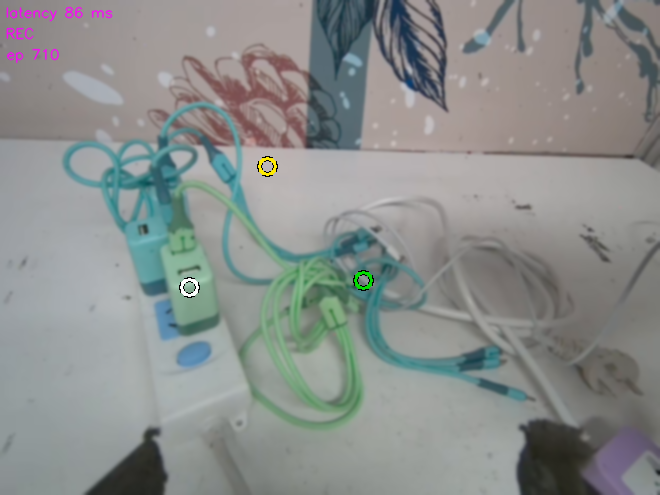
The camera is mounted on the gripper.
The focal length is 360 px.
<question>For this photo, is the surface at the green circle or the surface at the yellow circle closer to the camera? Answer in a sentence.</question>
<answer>The surface at the green circle is closer.</answer>
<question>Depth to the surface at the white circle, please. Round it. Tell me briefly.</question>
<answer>About 0.22m.</answer>
